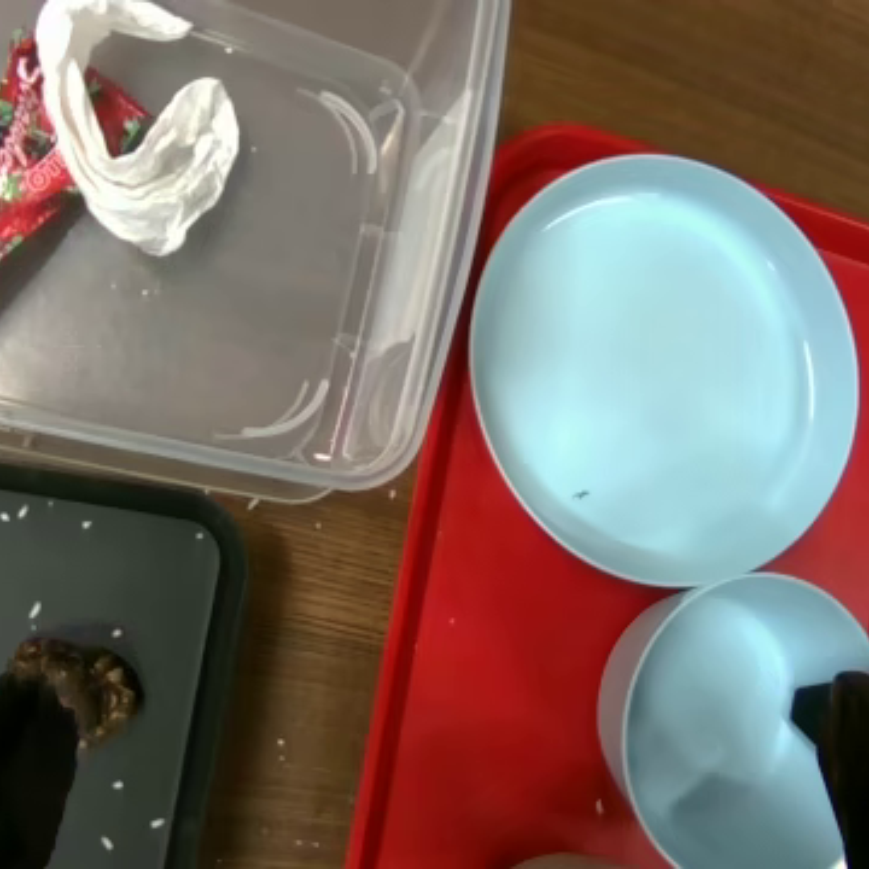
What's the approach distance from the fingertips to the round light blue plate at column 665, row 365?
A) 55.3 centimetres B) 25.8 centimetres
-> B
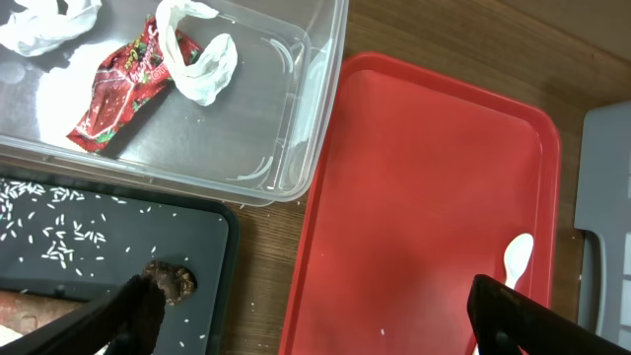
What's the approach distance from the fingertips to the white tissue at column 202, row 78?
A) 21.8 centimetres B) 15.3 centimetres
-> A
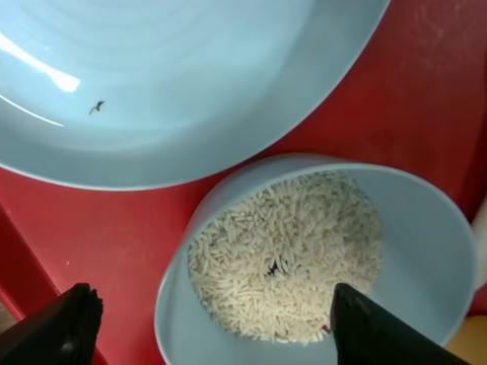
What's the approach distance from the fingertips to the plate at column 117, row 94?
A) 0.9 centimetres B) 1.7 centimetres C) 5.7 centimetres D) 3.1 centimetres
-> C
